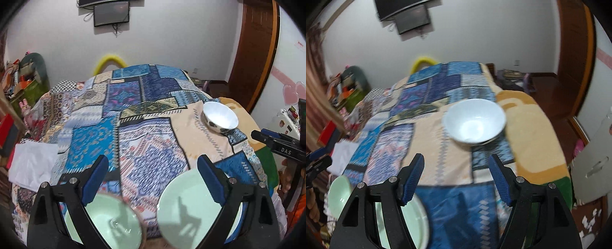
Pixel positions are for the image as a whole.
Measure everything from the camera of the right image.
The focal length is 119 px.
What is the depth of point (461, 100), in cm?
44.4
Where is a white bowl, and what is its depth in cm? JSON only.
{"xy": [474, 120], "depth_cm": 31.2}
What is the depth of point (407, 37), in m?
1.014
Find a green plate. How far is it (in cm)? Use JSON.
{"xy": [409, 220], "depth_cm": 15.9}
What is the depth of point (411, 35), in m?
1.009
